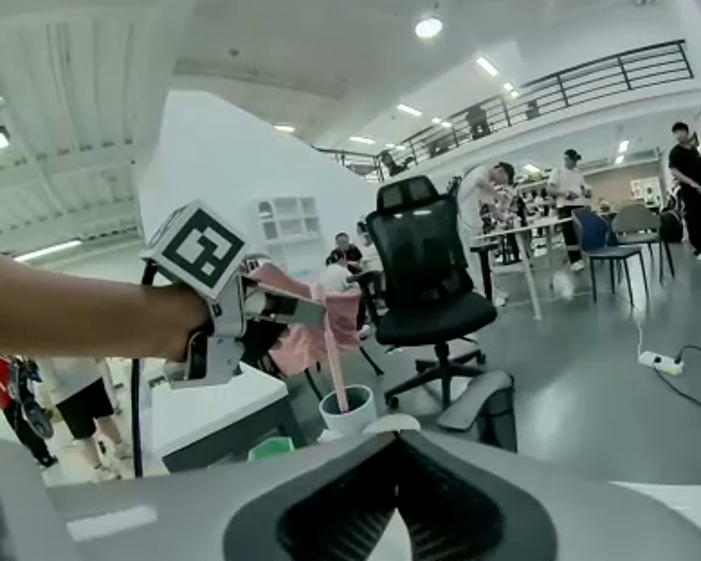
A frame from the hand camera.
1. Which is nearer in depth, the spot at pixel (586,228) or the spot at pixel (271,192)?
spot at pixel (586,228)
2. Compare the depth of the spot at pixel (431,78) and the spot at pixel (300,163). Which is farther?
spot at pixel (431,78)
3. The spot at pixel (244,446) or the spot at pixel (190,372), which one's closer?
spot at pixel (190,372)
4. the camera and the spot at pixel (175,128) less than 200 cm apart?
nope
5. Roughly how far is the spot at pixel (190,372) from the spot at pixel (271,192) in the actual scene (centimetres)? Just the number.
391
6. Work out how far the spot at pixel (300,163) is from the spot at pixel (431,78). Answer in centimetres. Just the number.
485
